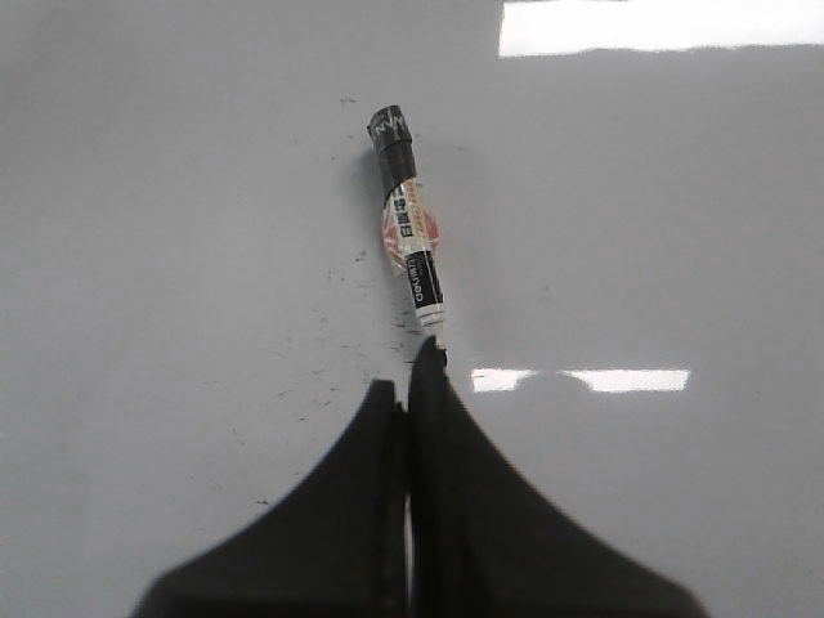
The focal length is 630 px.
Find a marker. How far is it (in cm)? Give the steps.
Pixel: (410, 231)
Opposite edges: (391, 106), (424, 329)
Span in the image = √((424 - 391)² + (329 - 106)²) = 225 px
Actual span ≈ 11.9 cm
Distance from the camera = focal length × actual span / span in the image = 630 × 11.9 / 225 = 33.3 cm
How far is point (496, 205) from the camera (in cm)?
34.9
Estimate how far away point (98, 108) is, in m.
0.371
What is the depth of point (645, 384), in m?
0.327
